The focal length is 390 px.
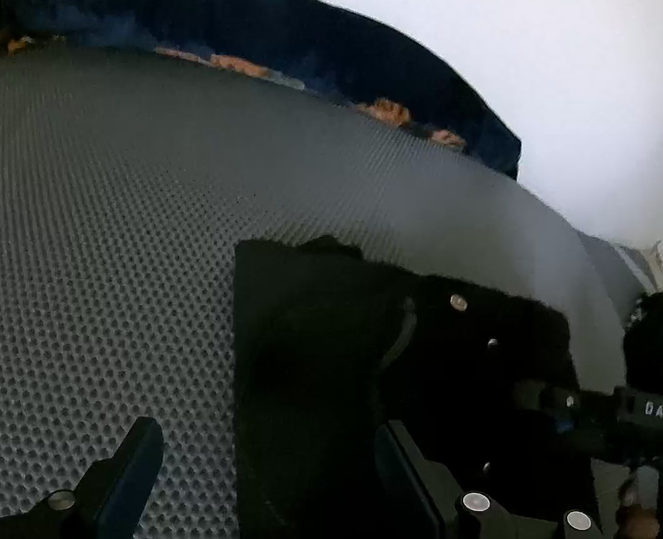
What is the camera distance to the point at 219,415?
0.159 metres

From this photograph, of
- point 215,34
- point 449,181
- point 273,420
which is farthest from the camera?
point 449,181

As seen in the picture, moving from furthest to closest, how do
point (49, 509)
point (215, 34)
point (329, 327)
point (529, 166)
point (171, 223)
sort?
point (529, 166), point (215, 34), point (171, 223), point (329, 327), point (49, 509)

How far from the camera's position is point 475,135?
500 mm

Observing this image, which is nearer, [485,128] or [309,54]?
[309,54]

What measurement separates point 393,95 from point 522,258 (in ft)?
0.799

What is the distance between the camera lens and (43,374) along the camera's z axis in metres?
0.131

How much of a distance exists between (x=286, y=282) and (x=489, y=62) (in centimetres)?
52.3

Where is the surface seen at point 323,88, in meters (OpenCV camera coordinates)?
(-0.003, -0.213, 0.419)

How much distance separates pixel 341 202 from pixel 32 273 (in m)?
0.229

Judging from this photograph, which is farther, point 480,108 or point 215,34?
point 480,108

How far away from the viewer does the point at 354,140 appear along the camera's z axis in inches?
15.71

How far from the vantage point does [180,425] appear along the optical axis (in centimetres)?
14.9

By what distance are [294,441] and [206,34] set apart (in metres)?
0.399

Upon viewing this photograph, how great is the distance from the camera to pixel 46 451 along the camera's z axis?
111 mm

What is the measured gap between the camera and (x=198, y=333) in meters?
0.181

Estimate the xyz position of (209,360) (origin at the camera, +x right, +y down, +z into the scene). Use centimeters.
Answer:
(-5.8, 4.3, 17.4)

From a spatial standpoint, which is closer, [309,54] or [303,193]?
[303,193]

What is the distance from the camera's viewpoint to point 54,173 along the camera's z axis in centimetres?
20.4

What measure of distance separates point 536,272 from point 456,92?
9.91 inches

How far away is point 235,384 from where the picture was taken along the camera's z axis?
0.556ft

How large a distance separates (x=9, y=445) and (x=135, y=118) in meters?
0.266

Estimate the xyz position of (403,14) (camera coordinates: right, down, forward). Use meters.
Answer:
(0.115, -0.356, 0.447)
